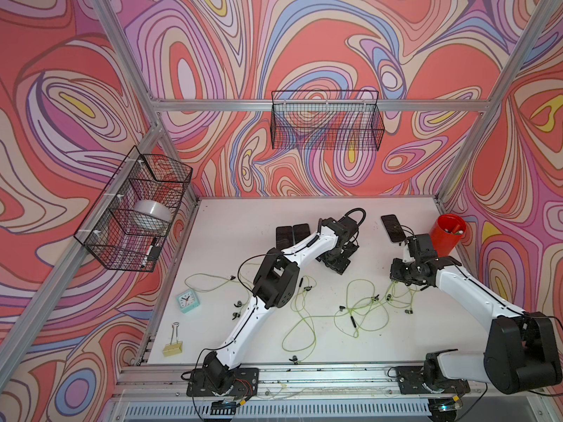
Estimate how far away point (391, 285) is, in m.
0.931
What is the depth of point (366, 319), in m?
0.870
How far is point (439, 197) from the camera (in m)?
1.251
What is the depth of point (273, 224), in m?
1.115
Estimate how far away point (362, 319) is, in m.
0.863
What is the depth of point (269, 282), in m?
0.636
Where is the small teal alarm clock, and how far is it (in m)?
(189, 299), 0.893 m
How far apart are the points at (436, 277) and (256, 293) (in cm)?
44.1
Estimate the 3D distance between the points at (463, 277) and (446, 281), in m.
0.037
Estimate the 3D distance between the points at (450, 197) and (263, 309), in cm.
101.8
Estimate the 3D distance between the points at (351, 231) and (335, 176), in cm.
41.2
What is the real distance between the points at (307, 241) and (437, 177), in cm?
83.1
